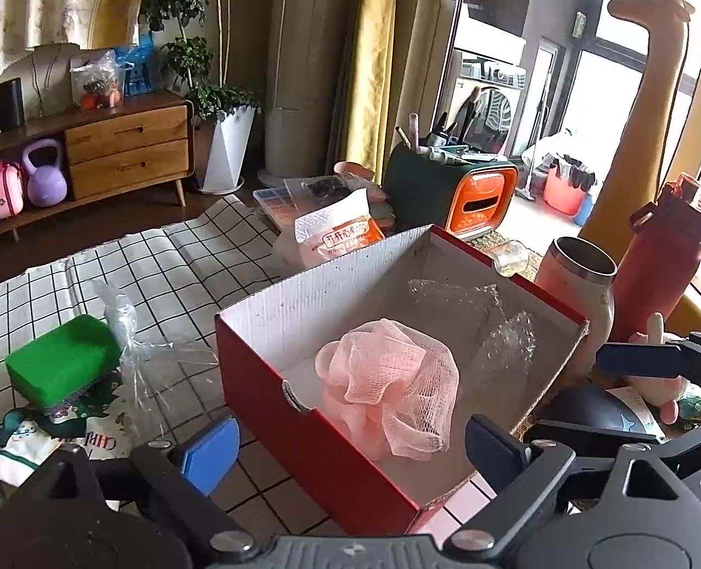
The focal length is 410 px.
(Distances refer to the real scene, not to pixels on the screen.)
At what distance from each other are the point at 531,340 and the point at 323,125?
157.7 centimetres

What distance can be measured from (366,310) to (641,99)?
937mm

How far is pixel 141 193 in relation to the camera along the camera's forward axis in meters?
1.647

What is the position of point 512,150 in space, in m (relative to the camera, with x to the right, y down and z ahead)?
(1.005, -0.860, 2.350)

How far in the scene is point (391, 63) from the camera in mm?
1491

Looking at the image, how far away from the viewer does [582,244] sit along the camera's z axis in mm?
441

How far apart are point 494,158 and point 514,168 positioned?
50 millimetres

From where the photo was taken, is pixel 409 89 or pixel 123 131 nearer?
pixel 123 131

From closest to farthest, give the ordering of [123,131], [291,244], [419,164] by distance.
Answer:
[291,244] → [419,164] → [123,131]

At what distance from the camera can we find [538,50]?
2.005 m

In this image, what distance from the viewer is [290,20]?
4.672ft

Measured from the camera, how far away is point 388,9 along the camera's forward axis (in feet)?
4.426

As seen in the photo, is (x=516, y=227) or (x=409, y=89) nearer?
(x=409, y=89)

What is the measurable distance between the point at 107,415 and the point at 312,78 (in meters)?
1.602

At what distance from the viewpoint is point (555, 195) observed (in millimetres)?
2372

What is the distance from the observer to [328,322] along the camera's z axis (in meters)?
0.404

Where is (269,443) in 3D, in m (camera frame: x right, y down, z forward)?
(-0.064, 0.125, 0.304)

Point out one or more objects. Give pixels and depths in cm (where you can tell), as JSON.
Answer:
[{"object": "red cardboard box", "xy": [269, 385], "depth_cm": 26.3}, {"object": "red water bottle", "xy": [670, 247]}, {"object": "checked tablecloth", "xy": [83, 286], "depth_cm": 45.2}, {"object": "printed cloth bag", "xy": [55, 440]}, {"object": "green sponge", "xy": [63, 360], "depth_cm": 27.2}, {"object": "open steel tumbler", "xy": [585, 280], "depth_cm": 38.2}]
